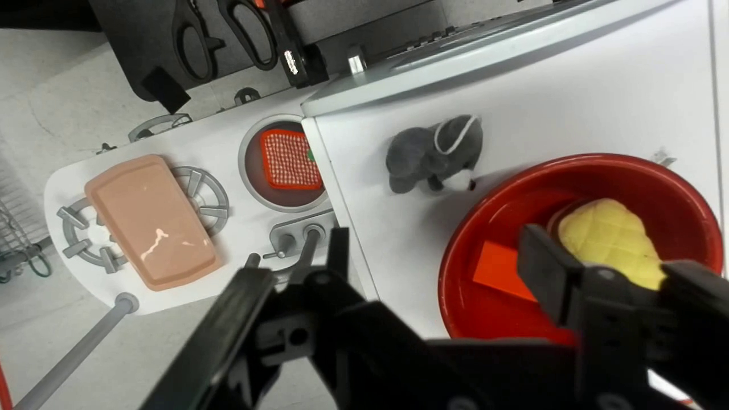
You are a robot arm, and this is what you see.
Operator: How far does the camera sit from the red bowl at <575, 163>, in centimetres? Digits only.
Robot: 22.3
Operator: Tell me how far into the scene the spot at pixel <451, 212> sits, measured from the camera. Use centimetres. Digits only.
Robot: 29.4
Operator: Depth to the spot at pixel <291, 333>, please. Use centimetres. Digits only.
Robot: 10.8
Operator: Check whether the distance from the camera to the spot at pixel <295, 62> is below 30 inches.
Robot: yep
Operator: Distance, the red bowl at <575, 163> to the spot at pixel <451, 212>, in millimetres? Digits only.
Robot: 92
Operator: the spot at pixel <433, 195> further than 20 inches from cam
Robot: nope
